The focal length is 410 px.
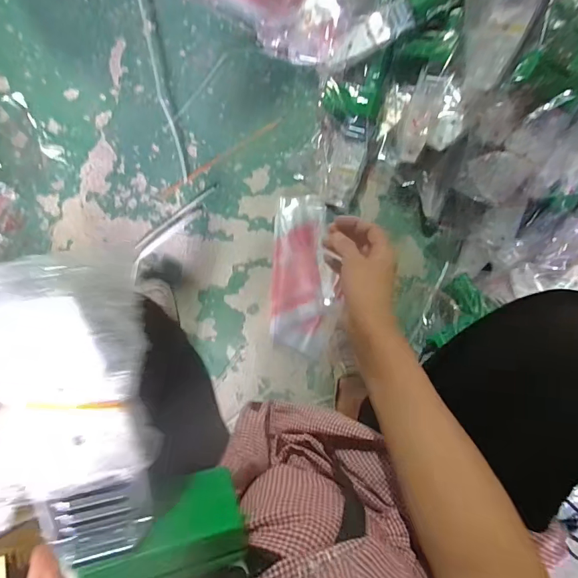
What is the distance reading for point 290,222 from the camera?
77.2 centimetres

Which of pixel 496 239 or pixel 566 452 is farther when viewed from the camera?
pixel 496 239

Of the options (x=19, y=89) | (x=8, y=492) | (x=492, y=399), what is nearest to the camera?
(x=8, y=492)

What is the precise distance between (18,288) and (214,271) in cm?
58.1

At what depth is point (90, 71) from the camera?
0.756 meters

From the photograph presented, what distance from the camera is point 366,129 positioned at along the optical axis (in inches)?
29.32

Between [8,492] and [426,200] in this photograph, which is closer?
[8,492]

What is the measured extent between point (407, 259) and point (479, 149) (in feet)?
0.766

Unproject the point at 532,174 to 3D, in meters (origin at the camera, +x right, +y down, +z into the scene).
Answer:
(0.410, -0.192, 0.681)

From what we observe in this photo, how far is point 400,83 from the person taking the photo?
75.5 centimetres

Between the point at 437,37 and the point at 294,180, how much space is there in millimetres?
344

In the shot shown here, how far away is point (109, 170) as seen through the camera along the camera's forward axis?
74.9cm

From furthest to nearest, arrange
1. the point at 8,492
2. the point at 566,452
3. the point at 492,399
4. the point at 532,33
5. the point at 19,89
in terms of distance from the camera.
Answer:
the point at 19,89 > the point at 532,33 > the point at 492,399 > the point at 566,452 > the point at 8,492

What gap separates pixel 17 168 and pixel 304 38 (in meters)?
0.579

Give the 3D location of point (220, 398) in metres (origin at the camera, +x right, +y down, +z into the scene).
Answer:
(-0.126, 0.202, 0.746)

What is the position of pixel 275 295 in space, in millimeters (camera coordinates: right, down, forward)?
(-26, 12, 762)

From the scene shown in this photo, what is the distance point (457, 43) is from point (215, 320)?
62.9 cm

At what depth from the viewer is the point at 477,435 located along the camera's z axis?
1.478 feet

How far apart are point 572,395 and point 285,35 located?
29.64 inches

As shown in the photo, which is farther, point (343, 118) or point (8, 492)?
point (343, 118)

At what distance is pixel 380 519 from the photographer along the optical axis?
0.404 m

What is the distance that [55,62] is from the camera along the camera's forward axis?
75.0 centimetres

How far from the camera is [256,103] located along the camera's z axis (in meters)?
0.805
